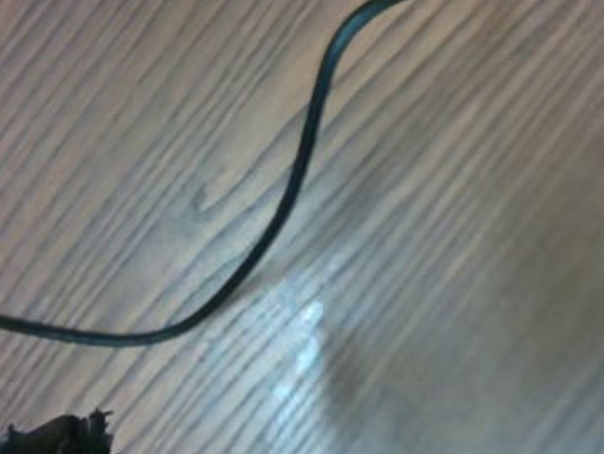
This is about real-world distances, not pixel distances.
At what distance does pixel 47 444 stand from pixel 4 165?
0.643 feet

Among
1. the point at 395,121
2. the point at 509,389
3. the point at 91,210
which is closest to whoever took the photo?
the point at 509,389

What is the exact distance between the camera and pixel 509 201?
0.202m

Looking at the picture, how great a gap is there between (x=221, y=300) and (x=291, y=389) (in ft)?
0.148

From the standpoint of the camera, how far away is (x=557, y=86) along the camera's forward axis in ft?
0.667

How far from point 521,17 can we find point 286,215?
4.80 inches

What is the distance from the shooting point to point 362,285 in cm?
21.1

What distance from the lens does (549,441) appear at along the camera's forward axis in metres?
0.189

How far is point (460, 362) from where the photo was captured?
0.200 m

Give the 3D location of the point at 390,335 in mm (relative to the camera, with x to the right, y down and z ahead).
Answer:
(35, 42, 207)

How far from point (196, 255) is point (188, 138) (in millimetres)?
49

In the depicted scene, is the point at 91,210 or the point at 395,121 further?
the point at 91,210

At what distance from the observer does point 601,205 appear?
195 mm

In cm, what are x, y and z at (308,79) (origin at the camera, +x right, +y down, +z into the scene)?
(0.3, -6.0, 22.5)

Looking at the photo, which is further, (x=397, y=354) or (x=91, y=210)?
(x=91, y=210)

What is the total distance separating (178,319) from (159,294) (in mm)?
13

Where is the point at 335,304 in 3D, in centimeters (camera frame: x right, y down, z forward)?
(1.4, 3.0, 21.3)

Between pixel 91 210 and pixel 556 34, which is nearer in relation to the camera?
pixel 556 34

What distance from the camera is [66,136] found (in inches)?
9.66

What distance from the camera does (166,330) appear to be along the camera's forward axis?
226mm

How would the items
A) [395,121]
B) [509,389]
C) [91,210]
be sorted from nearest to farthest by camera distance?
[509,389]
[395,121]
[91,210]

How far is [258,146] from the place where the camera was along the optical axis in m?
0.227

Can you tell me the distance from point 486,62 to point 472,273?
84 millimetres
